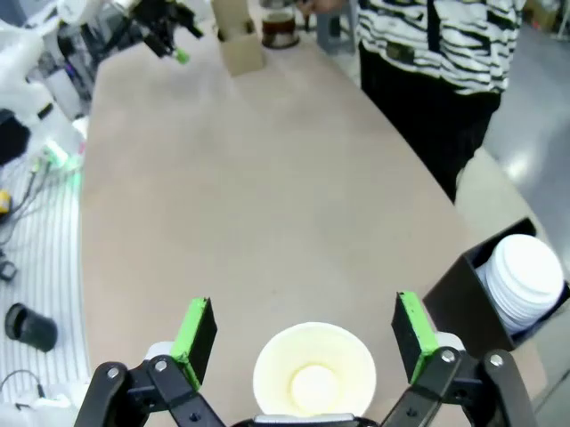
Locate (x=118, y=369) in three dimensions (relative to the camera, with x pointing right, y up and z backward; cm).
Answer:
(-5.2, -4.7, -8.4)

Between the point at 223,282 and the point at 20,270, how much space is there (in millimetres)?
642

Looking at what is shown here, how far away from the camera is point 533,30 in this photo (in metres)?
2.61

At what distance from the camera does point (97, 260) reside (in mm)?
469

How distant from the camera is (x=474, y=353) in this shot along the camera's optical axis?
0.963 feet

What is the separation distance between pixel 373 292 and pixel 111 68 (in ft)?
3.04

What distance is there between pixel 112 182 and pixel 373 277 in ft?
1.61

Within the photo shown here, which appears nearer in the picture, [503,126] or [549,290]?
[549,290]

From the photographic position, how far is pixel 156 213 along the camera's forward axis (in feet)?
1.66

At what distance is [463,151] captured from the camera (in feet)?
2.03

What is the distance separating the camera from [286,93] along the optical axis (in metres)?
0.63

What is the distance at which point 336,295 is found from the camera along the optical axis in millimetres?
411

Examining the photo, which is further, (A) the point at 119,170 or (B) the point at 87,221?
(A) the point at 119,170

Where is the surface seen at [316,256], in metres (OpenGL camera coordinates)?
(0.043, -0.050, -0.444)

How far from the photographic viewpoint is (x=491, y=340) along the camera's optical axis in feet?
0.84

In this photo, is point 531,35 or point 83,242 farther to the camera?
point 531,35

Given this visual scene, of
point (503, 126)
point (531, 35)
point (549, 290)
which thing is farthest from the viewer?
point (531, 35)

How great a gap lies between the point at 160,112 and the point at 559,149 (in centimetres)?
240.6

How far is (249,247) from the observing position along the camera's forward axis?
0.46 metres

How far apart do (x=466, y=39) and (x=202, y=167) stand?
49.9 cm

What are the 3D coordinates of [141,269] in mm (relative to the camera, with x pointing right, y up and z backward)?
(-219, -74, -454)

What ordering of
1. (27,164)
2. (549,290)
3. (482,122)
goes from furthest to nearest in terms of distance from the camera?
1. (27,164)
2. (482,122)
3. (549,290)

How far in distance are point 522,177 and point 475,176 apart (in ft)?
1.22
